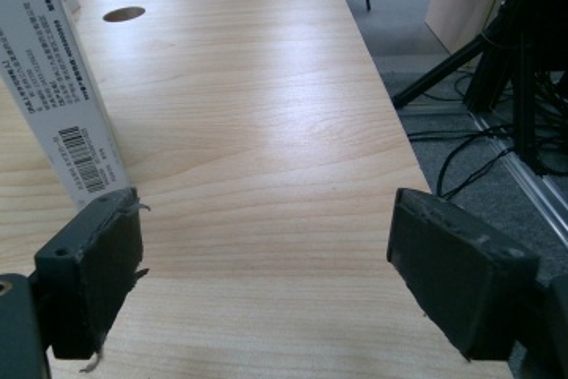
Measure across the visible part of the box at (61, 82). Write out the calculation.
Real size: about 3.1 cm
Edges: (18, 107), (87, 68)
Size in pixels = sqrt((87 - 18)^2 + (107 - 68)^2) = 79 px
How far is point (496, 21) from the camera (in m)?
0.963
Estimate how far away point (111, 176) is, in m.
0.165
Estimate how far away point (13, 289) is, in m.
0.061
